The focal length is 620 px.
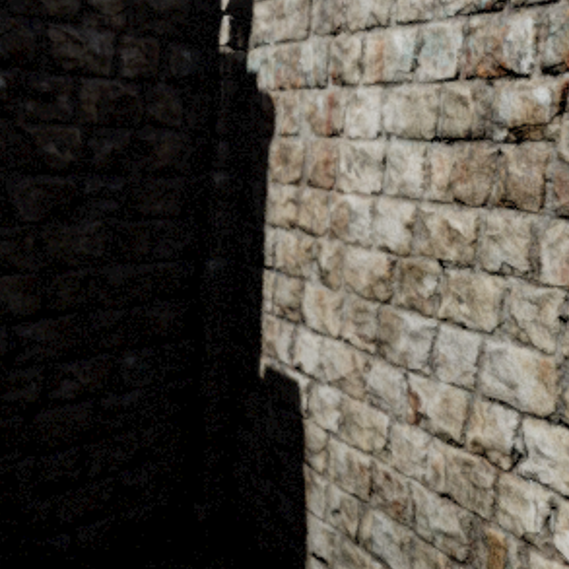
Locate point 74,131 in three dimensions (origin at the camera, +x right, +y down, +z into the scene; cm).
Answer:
(-199, -153, 646)

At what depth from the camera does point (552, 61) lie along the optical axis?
3.92 meters

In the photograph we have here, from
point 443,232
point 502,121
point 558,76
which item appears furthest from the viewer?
point 443,232

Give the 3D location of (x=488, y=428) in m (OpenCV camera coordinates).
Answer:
(1.57, 1.08, 4.56)

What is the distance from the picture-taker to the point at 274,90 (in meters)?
6.58

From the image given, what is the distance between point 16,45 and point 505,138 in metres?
4.51

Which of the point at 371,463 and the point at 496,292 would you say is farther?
the point at 371,463

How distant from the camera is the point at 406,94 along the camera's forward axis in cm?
503

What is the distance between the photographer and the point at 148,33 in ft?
21.8

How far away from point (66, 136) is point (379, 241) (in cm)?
328

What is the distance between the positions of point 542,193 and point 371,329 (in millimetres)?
2066

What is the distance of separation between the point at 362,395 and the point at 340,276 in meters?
1.12

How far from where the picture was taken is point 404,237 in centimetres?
515

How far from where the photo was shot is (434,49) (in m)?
4.77

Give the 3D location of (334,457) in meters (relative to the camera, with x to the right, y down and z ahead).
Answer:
(0.54, 1.67, 6.13)

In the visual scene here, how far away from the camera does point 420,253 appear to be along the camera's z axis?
16.5 feet

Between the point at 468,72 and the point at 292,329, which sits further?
the point at 292,329

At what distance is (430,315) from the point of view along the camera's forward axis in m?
4.97

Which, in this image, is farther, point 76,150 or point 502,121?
point 76,150

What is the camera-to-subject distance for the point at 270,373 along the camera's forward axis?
6918 mm

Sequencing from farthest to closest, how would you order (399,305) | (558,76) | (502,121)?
(399,305), (502,121), (558,76)

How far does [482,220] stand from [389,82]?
1.56m

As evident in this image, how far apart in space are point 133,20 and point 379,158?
10.1ft
